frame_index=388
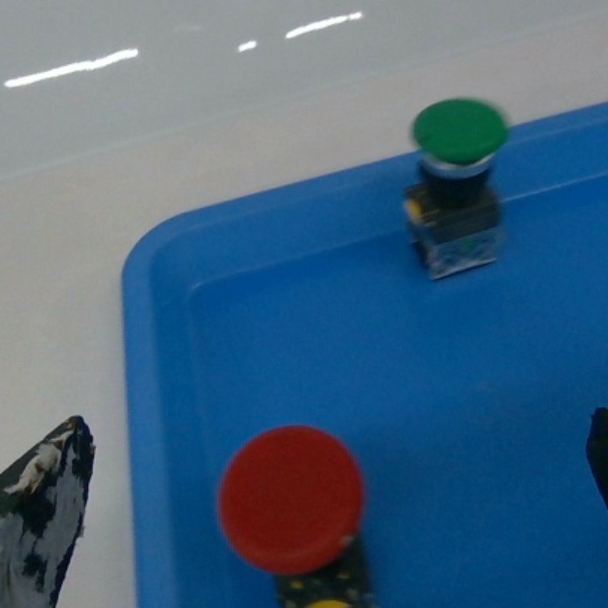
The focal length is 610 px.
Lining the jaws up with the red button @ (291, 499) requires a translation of 1 cm left and 6 cm down.
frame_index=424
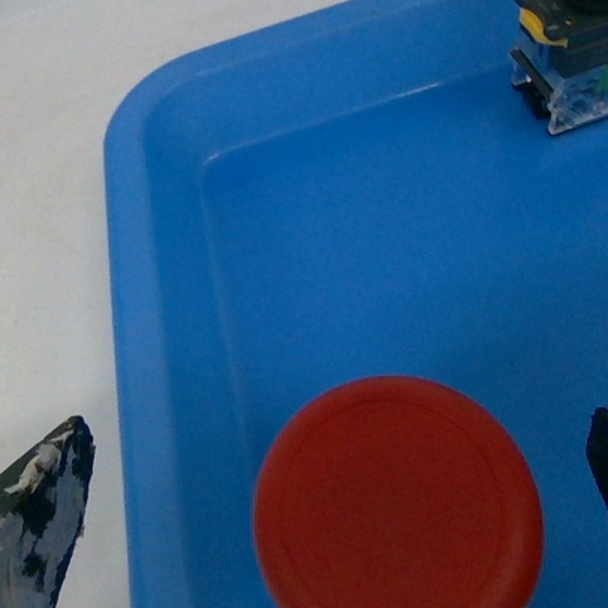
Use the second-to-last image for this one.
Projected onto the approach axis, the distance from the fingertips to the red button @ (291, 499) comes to 4 cm.
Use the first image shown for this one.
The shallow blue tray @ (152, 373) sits 17 cm from the gripper's fingertips.
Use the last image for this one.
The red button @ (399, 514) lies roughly 2 cm from the fingertips.
